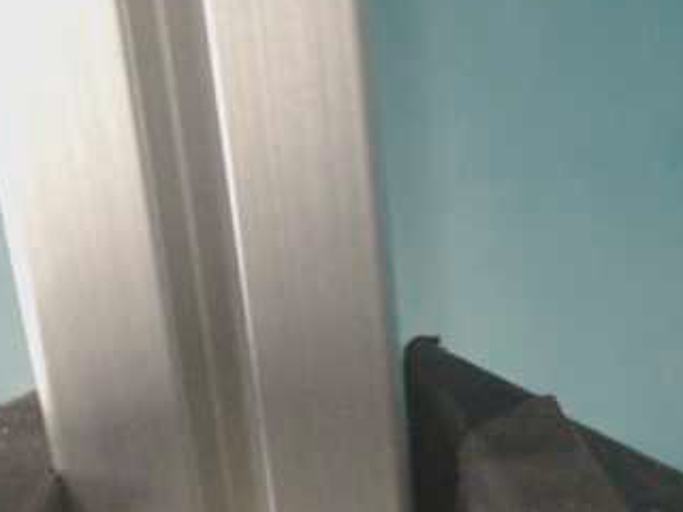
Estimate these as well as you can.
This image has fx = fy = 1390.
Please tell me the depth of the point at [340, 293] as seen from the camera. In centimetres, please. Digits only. 11.1
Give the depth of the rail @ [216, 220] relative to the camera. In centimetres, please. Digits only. 11.1
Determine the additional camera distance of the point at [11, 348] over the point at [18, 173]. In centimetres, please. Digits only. 39.0
